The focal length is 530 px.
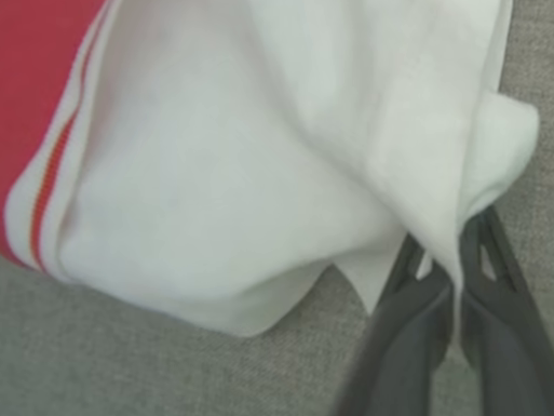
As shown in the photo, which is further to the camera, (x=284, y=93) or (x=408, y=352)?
(x=284, y=93)

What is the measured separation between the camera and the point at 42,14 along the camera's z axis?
0.18 m

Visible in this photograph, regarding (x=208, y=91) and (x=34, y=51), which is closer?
(x=208, y=91)

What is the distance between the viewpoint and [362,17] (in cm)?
10.5

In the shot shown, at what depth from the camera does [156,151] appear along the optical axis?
0.13 meters

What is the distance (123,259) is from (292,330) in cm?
4.0

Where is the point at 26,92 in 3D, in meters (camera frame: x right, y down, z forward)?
(-0.070, -0.034, 0.175)

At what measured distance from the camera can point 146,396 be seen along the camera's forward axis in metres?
0.15

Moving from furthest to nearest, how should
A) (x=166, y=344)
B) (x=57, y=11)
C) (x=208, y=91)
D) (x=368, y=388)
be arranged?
(x=57, y=11)
(x=166, y=344)
(x=208, y=91)
(x=368, y=388)

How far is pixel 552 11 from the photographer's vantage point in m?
0.11

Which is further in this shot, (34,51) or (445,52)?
(34,51)

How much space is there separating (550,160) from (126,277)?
0.310 feet

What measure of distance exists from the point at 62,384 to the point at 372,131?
0.12 metres

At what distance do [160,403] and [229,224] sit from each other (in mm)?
57

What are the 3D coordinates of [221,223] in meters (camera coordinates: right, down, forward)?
(-0.011, 0.003, 0.119)

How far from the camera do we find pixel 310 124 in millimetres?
103

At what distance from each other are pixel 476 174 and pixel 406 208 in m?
0.01

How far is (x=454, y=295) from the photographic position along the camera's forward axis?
7.9 cm

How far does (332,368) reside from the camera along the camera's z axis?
12.5 cm

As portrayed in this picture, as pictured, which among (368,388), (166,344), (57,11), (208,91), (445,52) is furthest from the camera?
(57,11)

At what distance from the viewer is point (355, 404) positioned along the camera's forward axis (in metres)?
0.06

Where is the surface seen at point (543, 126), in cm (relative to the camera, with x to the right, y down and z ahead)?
(5.7, -1.7, 10.6)

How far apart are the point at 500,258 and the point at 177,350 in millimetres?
91
